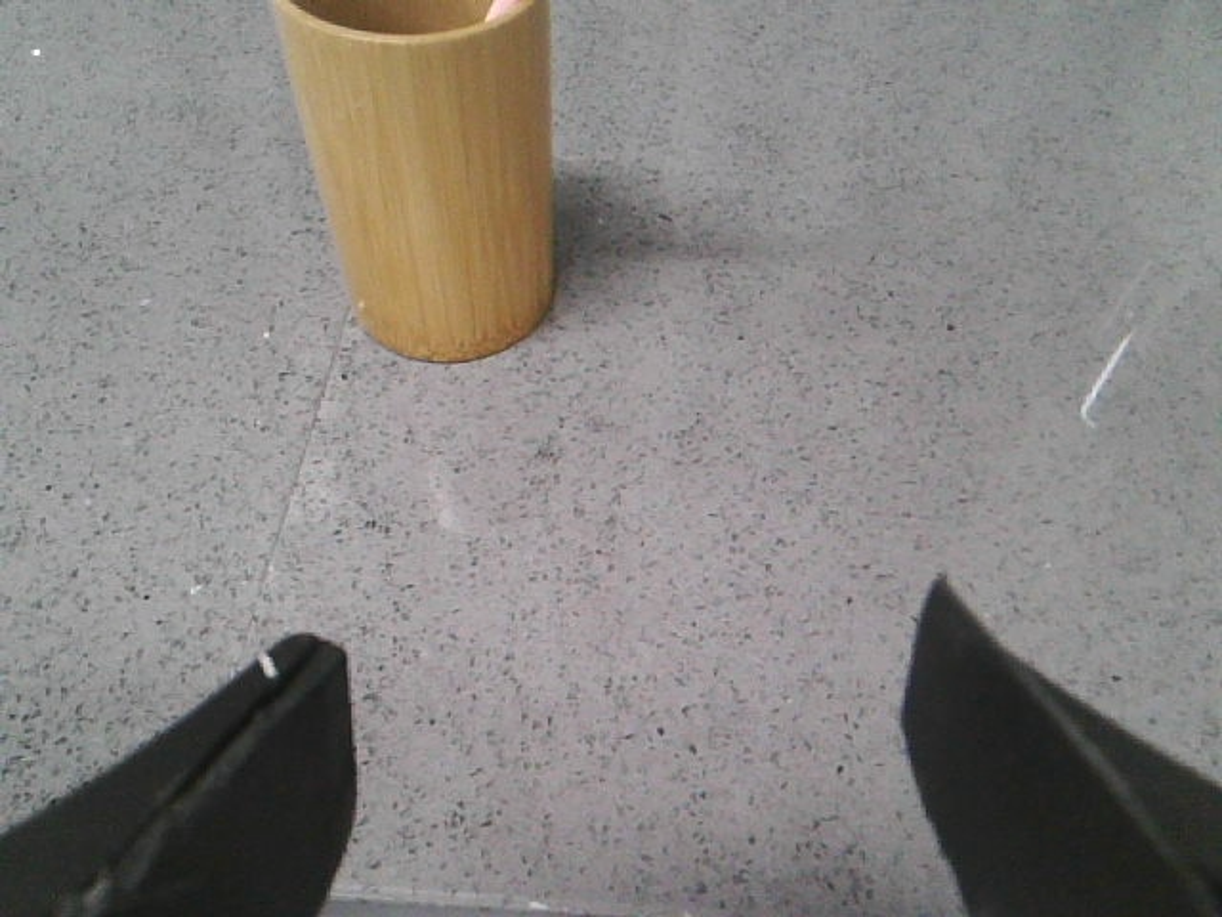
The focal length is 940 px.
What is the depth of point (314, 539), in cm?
30.9
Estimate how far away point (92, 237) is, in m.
0.392
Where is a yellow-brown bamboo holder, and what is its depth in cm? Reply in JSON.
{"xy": [422, 96], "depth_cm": 26.2}
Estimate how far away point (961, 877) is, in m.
0.101
